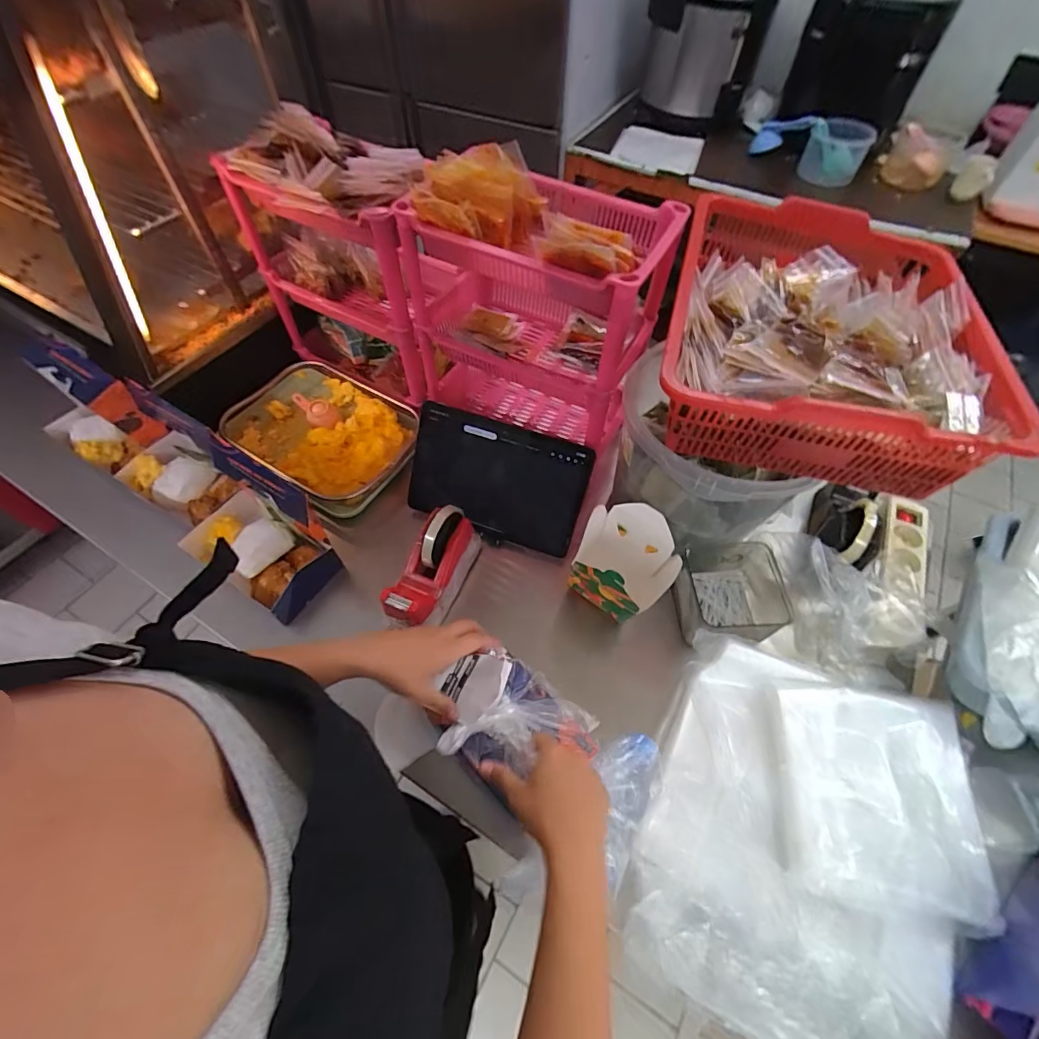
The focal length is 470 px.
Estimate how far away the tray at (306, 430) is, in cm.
78.6
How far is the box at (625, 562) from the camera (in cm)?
62.7
